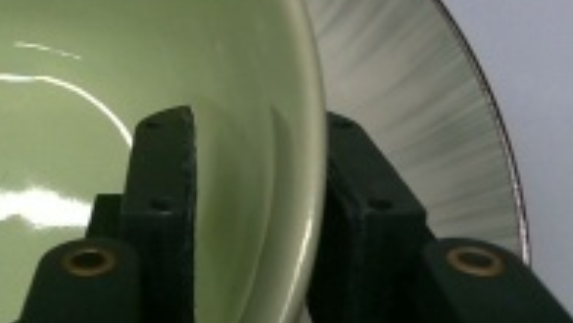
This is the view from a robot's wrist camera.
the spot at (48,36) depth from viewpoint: 11.7 centimetres
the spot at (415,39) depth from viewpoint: 12.5 centimetres
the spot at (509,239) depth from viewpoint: 11.5 centimetres
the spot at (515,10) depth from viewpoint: 15.6 centimetres
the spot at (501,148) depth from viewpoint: 11.7 centimetres
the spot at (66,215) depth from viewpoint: 11.1 centimetres
